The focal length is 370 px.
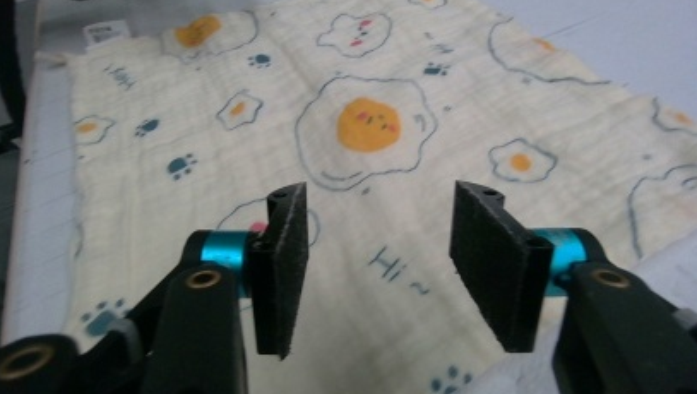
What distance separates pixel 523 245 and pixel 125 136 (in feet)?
0.73

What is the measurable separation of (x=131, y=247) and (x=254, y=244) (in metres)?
0.12

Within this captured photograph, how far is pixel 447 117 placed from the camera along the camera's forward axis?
200mm

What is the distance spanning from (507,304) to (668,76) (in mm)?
211

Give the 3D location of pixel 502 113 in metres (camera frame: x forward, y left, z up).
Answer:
(0.198, -0.081, 0.044)

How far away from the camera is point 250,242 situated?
0.255 ft

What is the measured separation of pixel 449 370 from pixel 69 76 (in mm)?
309

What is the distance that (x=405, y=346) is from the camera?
129 mm

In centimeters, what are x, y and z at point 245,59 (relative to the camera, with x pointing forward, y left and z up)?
(25.5, 7.1, 9.5)

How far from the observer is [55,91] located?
25.2cm

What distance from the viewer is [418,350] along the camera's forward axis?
0.418ft

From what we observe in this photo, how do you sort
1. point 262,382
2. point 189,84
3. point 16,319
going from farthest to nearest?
point 189,84, point 16,319, point 262,382

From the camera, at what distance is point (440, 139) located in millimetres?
190

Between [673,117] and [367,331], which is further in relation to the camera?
[673,117]

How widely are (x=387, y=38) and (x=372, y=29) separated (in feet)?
0.06

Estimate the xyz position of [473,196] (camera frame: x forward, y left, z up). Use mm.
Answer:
(94, -31, 0)

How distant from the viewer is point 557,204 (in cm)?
15.9

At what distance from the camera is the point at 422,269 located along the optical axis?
0.480 feet

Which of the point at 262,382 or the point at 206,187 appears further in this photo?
the point at 206,187

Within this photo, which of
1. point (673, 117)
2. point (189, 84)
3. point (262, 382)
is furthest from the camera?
point (189, 84)

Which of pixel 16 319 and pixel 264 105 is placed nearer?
pixel 16 319

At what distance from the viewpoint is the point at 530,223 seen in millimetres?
155

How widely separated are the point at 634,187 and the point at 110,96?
11.75 inches
